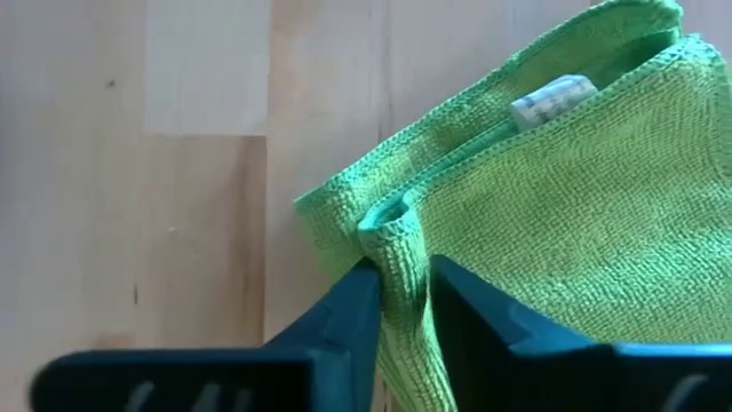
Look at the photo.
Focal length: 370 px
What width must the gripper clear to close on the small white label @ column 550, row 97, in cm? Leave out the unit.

1.1

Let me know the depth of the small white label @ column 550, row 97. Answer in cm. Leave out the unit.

11.8

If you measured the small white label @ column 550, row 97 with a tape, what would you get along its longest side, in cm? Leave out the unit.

2.7

